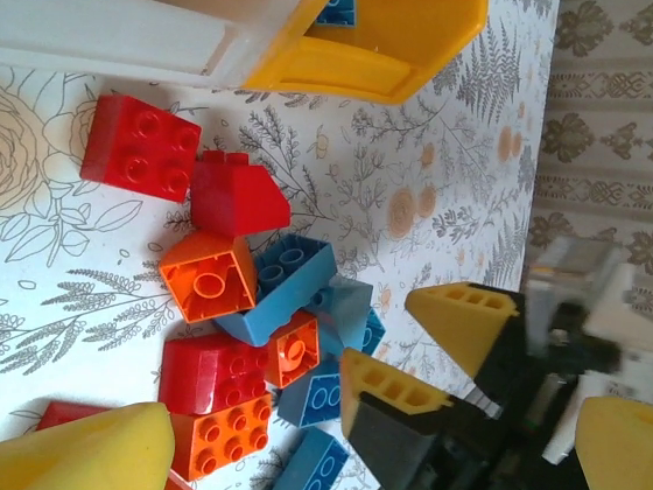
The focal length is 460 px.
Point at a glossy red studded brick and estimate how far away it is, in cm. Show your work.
Pixel: (142, 148)
Edges: (132, 189), (152, 106)
Size in pixels = √((152 − 132)² + (189 − 106)²) = 85 px
True size ≈ 3.0 cm
Distance from the camera = focal length × true size ÷ size in pixels = 460 × 3.0 ÷ 85 = 16.2 cm
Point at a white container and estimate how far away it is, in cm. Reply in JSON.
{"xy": [187, 28], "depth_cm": 14.3}
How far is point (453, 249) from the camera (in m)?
0.446
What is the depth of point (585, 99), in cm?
61.4
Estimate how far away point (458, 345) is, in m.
0.266
